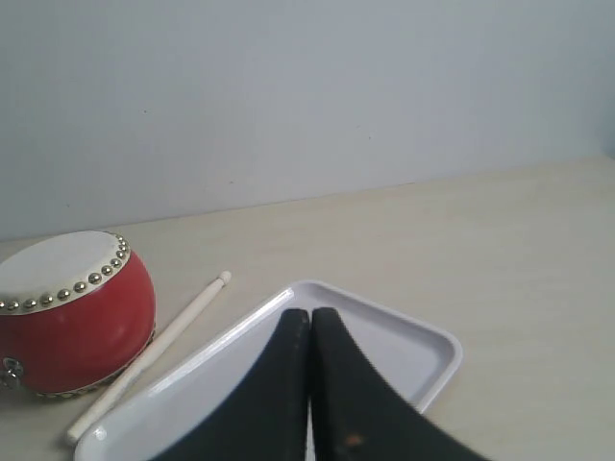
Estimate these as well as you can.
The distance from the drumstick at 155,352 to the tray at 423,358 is nine inches.
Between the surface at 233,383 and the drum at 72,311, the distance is six inches.
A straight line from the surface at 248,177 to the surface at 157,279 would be eight inches long.
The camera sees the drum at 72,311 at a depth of fifteen inches.
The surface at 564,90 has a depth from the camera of twenty-five inches.
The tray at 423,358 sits fifteen inches from the camera.
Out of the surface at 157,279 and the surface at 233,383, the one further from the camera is the surface at 157,279.
